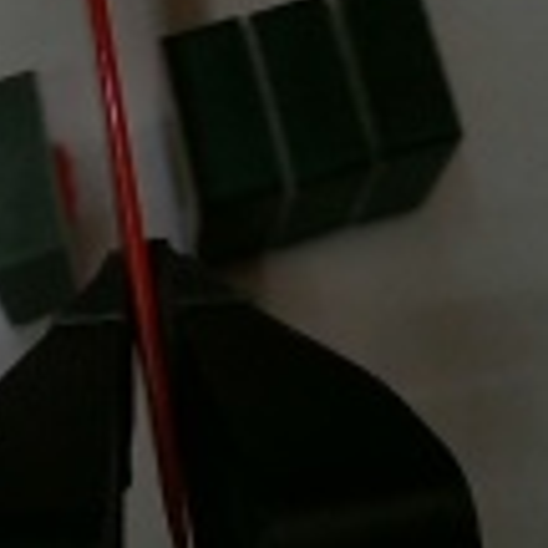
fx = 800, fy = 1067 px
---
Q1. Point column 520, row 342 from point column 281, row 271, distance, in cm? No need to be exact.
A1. 7

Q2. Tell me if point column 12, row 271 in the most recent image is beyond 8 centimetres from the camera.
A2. yes

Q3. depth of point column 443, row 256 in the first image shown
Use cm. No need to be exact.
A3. 24

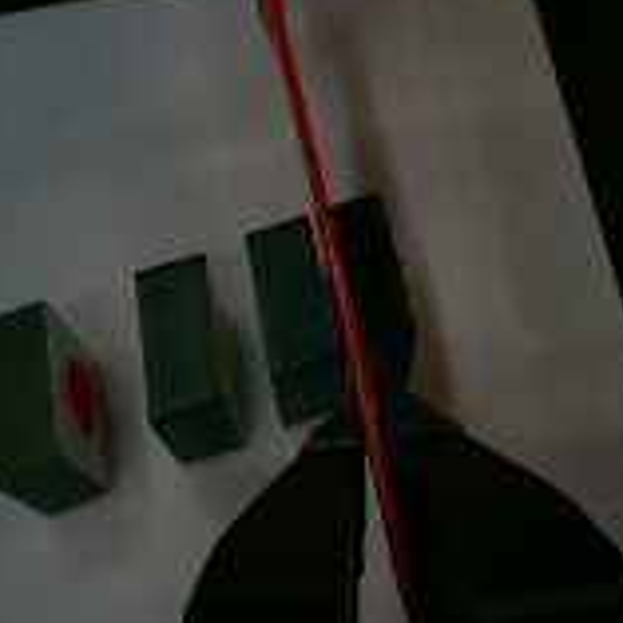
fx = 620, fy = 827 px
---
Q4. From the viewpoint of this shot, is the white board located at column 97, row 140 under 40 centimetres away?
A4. yes

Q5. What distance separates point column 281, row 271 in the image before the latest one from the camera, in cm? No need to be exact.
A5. 23

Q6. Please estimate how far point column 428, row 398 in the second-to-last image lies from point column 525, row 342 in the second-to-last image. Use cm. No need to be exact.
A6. 3

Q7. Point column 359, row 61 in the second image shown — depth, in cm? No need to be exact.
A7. 25

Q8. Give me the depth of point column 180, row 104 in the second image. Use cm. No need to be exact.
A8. 25

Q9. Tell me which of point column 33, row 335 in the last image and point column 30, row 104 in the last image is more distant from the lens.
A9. point column 30, row 104 in the last image

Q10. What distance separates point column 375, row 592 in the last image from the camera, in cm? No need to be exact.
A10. 20

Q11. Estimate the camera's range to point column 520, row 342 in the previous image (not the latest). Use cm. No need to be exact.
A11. 24

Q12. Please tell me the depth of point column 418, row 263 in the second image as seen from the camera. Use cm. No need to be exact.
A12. 23

